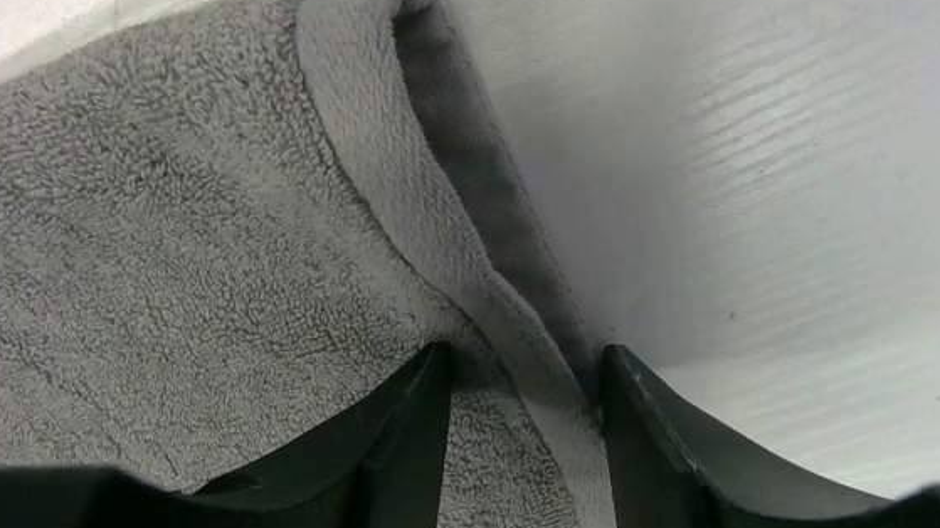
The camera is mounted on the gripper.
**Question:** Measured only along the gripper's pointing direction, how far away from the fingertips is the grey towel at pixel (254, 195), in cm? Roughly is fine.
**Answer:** 1

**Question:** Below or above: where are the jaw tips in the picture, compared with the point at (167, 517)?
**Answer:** Above

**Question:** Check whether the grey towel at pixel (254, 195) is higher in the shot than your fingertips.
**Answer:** Yes

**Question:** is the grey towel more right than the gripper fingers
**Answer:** No

